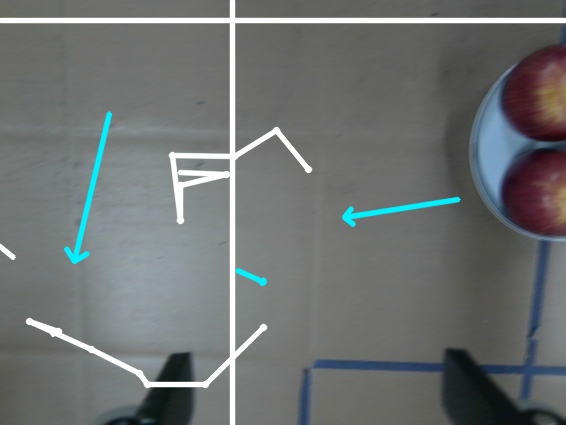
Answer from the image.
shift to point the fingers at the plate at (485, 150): Right: 180 mm, up: 96 mm
